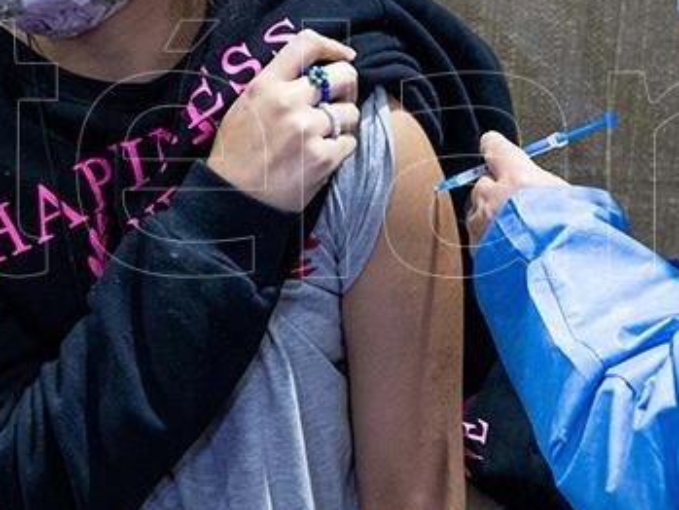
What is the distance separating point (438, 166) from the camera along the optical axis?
1.25m

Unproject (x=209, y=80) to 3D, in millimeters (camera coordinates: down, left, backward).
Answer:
(-150, 112, -1232)

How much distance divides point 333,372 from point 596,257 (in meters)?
0.30

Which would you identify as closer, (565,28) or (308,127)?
(308,127)

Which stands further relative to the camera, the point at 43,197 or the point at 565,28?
the point at 565,28

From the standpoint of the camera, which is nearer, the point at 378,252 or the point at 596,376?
the point at 596,376

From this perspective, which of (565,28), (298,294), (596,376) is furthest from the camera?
(565,28)

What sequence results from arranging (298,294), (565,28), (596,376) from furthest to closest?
(565,28), (298,294), (596,376)

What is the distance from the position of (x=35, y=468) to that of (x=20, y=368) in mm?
106

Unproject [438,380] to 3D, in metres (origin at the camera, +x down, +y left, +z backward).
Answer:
(0.11, -0.09, -1.23)

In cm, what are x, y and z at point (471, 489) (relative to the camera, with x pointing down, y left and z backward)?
(22, -13, -138)

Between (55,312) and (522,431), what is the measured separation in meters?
0.46

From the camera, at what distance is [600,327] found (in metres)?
0.98

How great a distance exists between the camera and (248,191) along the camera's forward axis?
1.11 meters

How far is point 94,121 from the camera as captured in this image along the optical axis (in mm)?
1245

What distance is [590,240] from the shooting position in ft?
3.37

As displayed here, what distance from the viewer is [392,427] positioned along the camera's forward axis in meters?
1.22

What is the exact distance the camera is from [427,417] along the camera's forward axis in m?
1.22

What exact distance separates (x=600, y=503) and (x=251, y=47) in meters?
0.51

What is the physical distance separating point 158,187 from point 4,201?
5.0 inches

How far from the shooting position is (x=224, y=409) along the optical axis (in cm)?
121

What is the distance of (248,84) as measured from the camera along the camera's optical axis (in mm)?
1193

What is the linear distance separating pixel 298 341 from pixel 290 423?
0.22ft
